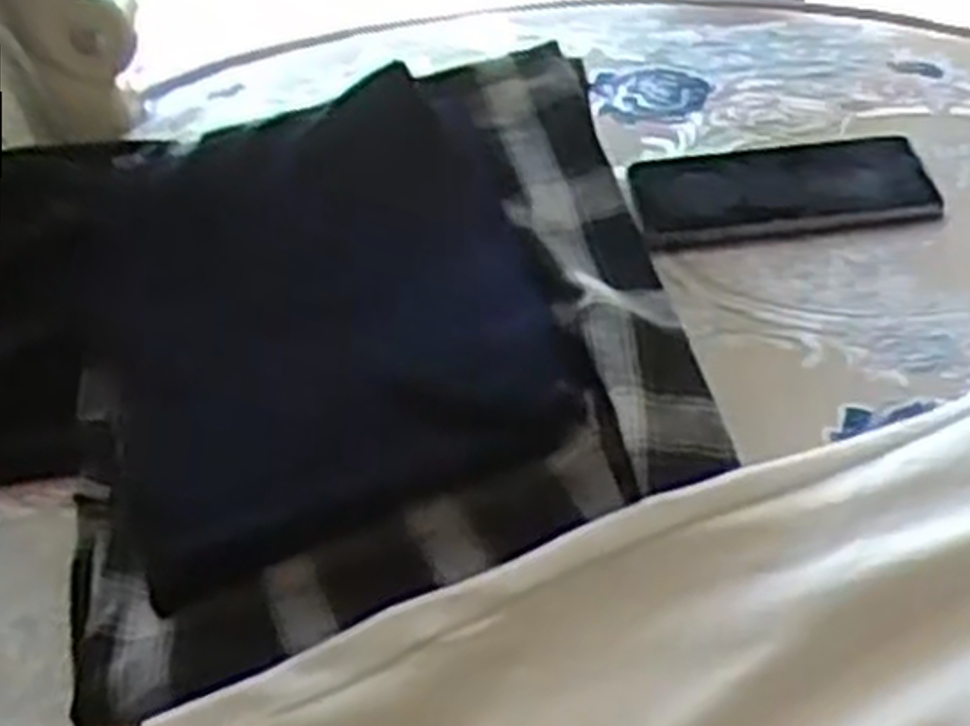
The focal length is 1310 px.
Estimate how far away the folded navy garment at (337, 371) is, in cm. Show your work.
Edges: (115, 485), (552, 298)
Physical span across the view ≈ 20.7 cm
Span in pixels = √((552 − 115)² + (485 − 298)²) = 475 px
Distance from the camera = focal length × physical span / span in pixels = 1310 × 20.7 / 475 = 57.1 cm
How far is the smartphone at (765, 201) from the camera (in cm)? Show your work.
Edges: (636, 209), (930, 176)
Physical span across the view ≈ 15.7 cm
Span in pixels = √((930 − 636)² + (209 − 176)²) = 296 px
Distance from the camera = focal length × physical span / span in pixels = 1310 × 15.7 / 296 = 69.5 cm
